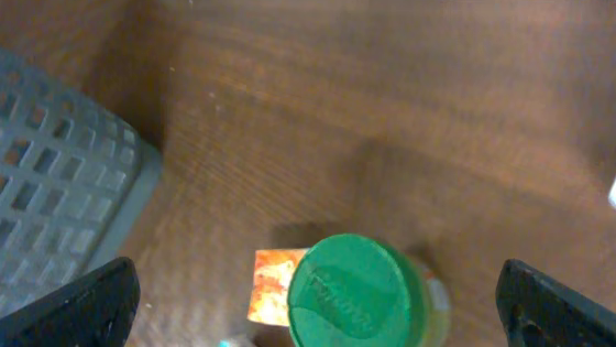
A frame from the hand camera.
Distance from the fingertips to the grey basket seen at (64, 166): 33 centimeters.
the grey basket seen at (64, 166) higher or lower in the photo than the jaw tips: Higher.
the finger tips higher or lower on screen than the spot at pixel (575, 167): Lower.
